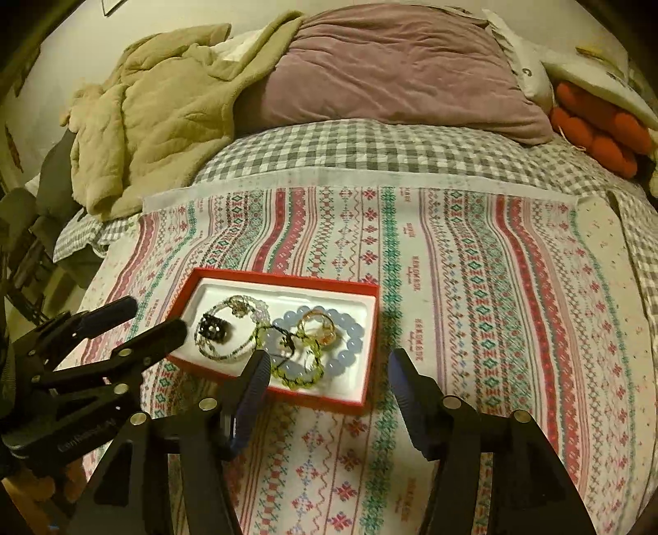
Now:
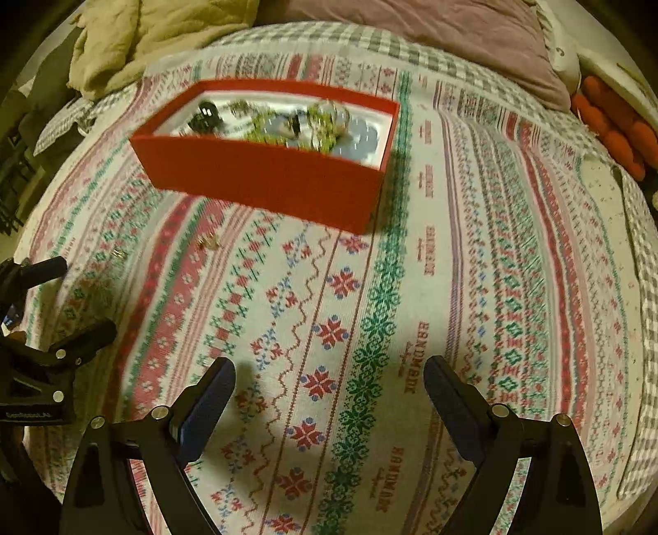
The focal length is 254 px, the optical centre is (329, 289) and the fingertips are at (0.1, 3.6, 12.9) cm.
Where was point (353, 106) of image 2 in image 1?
[338, 295]
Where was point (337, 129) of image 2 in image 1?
[325, 341]
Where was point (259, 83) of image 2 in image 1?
[250, 275]
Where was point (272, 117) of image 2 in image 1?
[268, 329]
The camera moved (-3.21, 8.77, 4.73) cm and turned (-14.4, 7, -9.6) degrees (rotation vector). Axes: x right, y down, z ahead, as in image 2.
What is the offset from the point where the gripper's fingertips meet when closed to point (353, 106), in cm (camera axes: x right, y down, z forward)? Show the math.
In image 1: (338, 295)
Lens distortion: too large to triangulate
Depth by eye ≈ 15.3 cm
Right of the camera ≈ 1.7 cm
Down from the camera ≈ -13.6 cm
From the fingertips = (right, down, depth) - fingertips = (1.7, -13.6, 15.3) - (0.1, 3.6, 12.9) = (1.6, -17.2, 2.4) cm
Is that point where the fingertips would close? no
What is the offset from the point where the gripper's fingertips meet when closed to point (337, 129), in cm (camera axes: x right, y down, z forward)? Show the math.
In image 1: (325, 341)
Lens distortion: too large to triangulate
Depth by eye ≈ 13.4 cm
Right of the camera ≈ 0.5 cm
Down from the camera ≈ -9.9 cm
From the fingertips = (right, down, depth) - fingertips = (0.5, -9.9, 13.4) - (0.1, 3.6, 12.9) = (0.4, -13.5, 0.5) cm
Is that point where the fingertips would close? no
